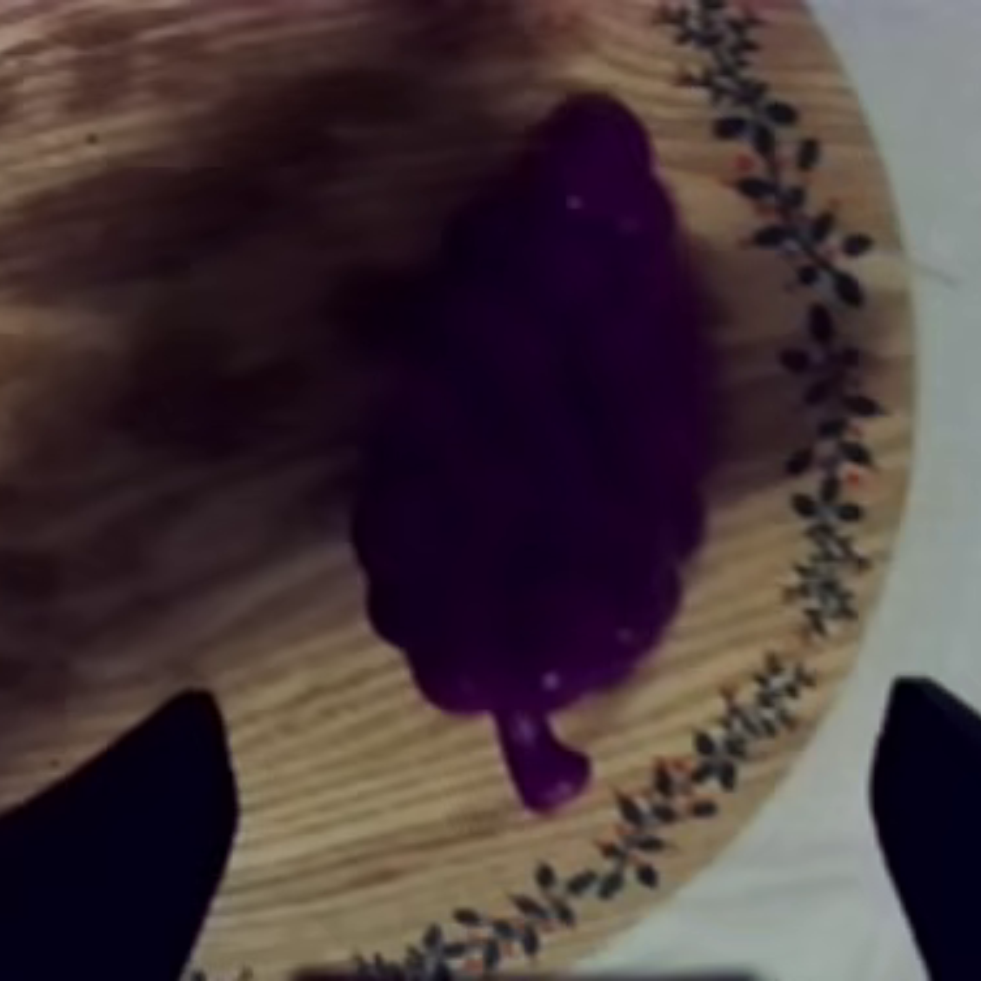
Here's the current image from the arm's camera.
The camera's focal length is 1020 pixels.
> Does the grapes measure under 30 millimetres across? Yes or no?
no
> Someone wants to drag the board at pixel column 32, row 392 to the grapes. Do they drag it right or left in the picture?
right
